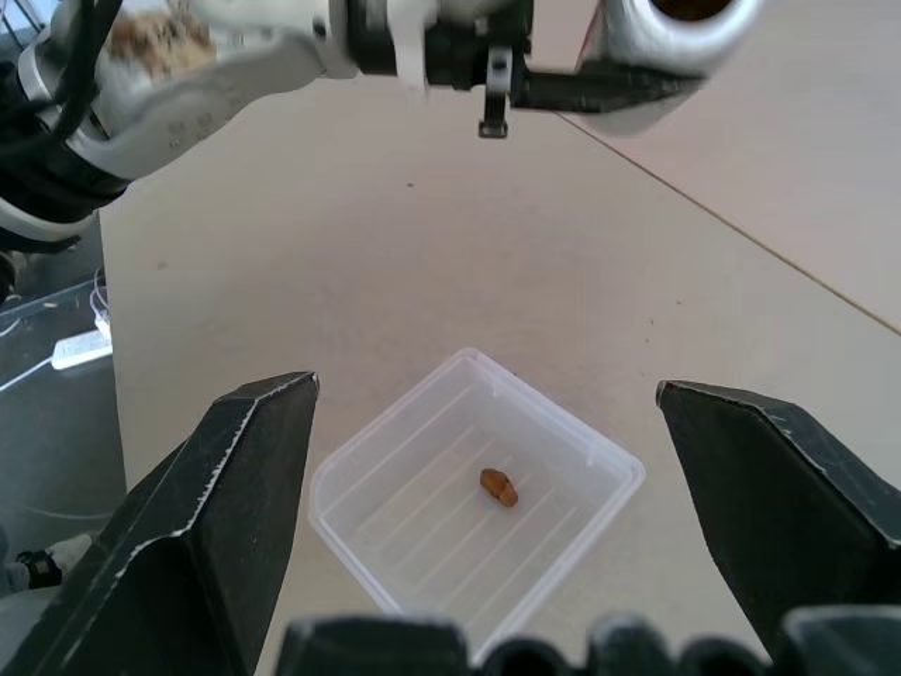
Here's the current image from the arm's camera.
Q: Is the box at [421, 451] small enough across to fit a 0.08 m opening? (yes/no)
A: no
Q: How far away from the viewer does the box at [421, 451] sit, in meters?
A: 0.280
